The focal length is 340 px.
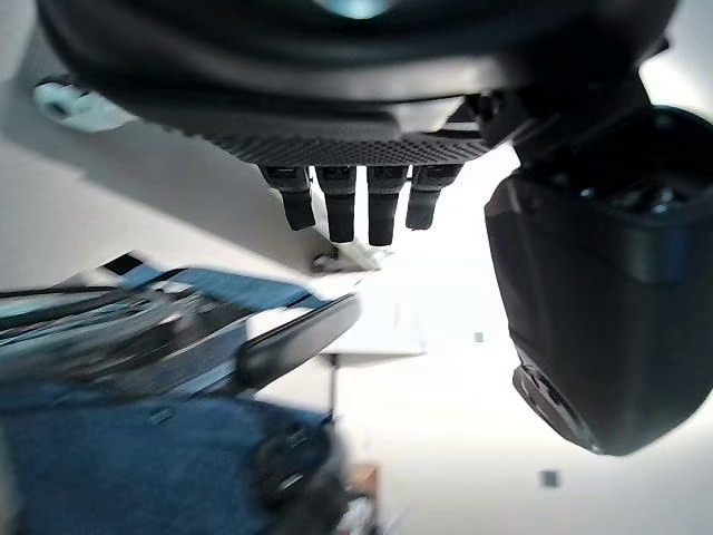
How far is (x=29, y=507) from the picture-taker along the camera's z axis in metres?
0.134

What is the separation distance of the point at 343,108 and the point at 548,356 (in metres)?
0.066

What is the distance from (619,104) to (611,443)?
2.57 inches

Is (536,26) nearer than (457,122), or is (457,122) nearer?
(536,26)

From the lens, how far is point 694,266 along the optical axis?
4.8 centimetres

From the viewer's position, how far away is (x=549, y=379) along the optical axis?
0.077 m

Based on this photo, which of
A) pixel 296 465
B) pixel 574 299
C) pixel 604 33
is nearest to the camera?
pixel 604 33

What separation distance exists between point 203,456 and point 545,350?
0.208 m

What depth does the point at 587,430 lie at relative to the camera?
0.074 meters

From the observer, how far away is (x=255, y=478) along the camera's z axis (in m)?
0.194

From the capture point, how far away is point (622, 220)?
0.048 meters

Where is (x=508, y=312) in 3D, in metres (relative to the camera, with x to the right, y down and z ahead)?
(0.033, 0.009, 0.081)

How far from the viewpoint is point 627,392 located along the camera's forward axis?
0.062 metres

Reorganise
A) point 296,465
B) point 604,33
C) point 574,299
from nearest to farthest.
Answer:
1. point 604,33
2. point 574,299
3. point 296,465

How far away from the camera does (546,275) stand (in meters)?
0.066

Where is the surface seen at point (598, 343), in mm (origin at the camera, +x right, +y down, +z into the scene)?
(42, 13, 63)

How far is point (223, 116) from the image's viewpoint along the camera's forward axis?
54 mm

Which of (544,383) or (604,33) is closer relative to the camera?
(604,33)

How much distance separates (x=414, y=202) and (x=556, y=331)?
0.101 meters

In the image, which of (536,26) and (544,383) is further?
(544,383)

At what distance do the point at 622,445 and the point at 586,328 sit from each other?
28 mm

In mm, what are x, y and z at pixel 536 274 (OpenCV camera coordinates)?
(33, 0, 67)

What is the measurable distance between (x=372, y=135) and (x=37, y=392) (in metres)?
0.289
